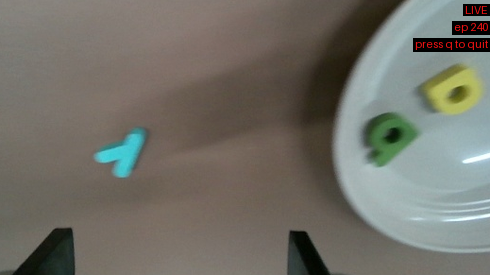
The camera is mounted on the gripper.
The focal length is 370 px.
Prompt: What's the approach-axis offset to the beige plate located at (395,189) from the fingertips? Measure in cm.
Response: 6.8 cm

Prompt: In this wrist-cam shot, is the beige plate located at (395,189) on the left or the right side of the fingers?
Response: right

